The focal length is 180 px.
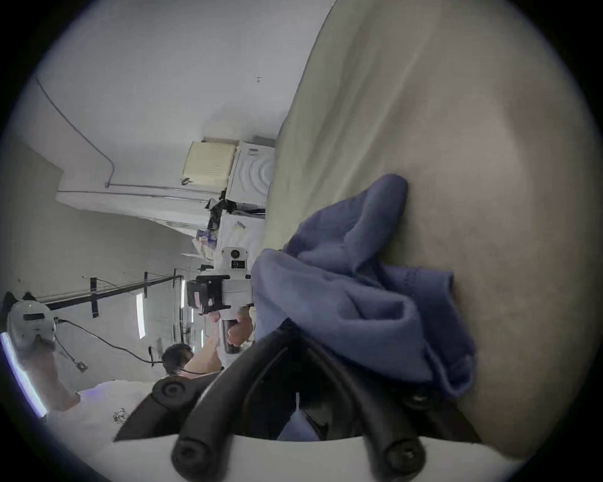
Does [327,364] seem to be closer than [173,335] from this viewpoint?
Yes

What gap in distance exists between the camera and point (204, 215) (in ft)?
6.550

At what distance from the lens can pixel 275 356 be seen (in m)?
0.068

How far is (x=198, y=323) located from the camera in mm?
4801

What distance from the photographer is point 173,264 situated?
16.160ft

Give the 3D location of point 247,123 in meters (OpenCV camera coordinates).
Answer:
(-0.452, -0.989, 1.239)

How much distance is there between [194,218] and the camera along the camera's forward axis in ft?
7.113

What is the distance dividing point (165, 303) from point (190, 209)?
14.835 ft

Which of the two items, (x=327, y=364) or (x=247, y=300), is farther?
(x=247, y=300)

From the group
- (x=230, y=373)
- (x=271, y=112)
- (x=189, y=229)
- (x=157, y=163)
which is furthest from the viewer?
(x=189, y=229)

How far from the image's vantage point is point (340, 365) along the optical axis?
0.199 ft

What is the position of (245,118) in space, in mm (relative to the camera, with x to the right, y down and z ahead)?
(-453, -995, 1179)

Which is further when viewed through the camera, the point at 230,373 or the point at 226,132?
the point at 226,132

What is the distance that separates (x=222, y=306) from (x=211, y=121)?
1621 millimetres

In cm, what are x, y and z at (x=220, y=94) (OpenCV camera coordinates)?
(-57.5, -104.3, 90.1)

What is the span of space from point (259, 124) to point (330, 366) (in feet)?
5.313

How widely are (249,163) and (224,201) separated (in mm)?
375

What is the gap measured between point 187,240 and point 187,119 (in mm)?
5673

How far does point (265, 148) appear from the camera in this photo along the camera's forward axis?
137.8 centimetres

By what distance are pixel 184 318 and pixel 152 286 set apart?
1.502 meters

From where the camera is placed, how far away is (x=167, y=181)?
185.0cm

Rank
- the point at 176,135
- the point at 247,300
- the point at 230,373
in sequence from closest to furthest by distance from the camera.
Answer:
the point at 230,373, the point at 247,300, the point at 176,135

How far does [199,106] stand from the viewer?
980 millimetres
